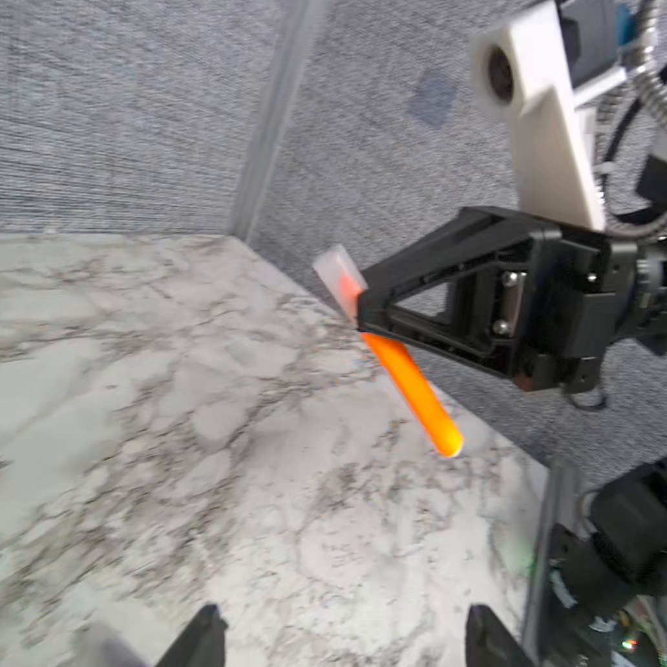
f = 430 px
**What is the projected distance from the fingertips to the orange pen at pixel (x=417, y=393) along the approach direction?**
12.7 centimetres along the approach axis.

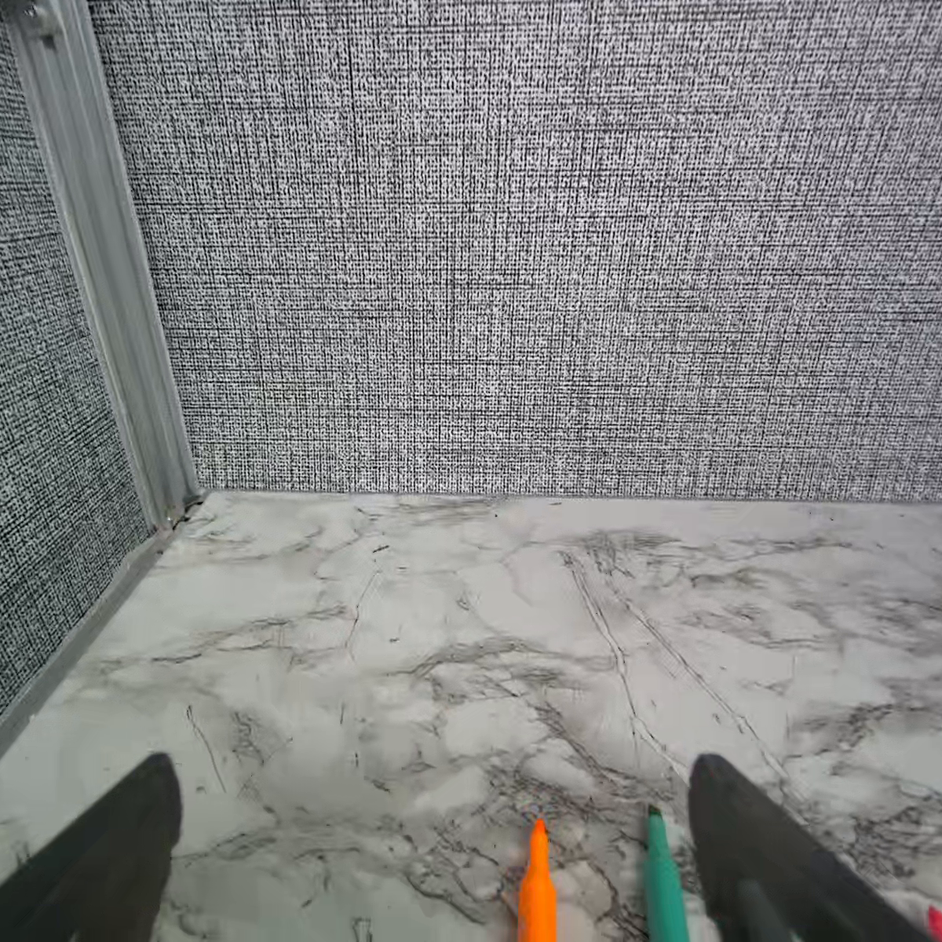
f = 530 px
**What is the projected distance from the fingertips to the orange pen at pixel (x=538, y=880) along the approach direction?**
6.3 centimetres along the approach axis.

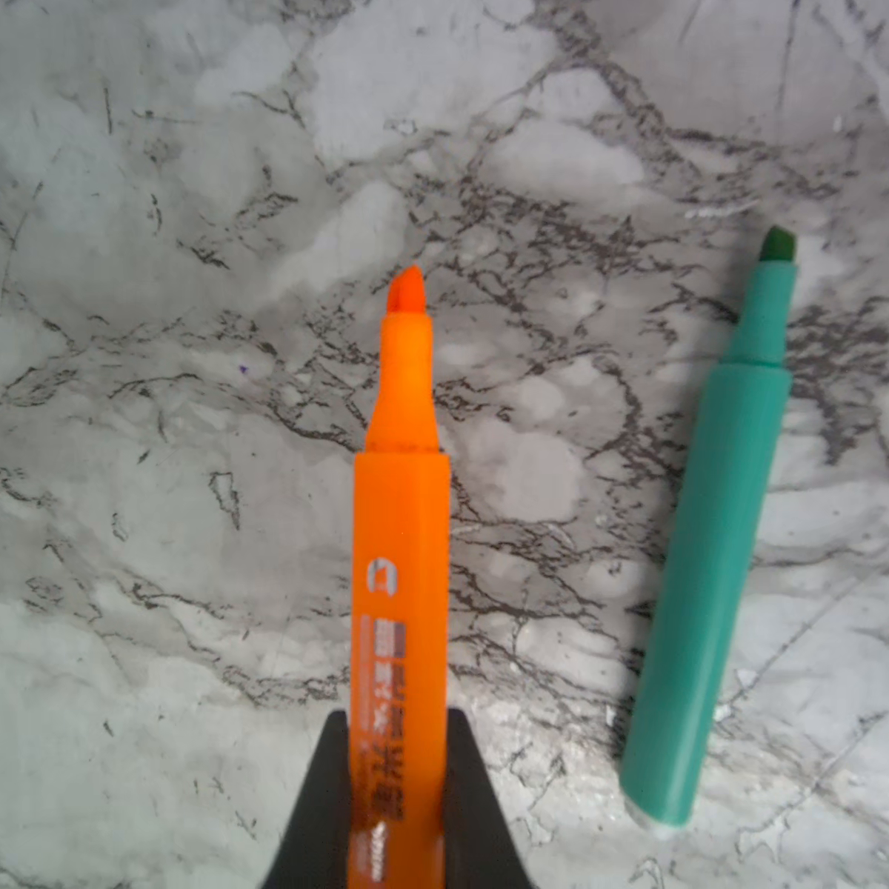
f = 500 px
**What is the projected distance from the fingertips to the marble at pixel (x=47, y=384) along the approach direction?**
8.0 centimetres along the approach axis.

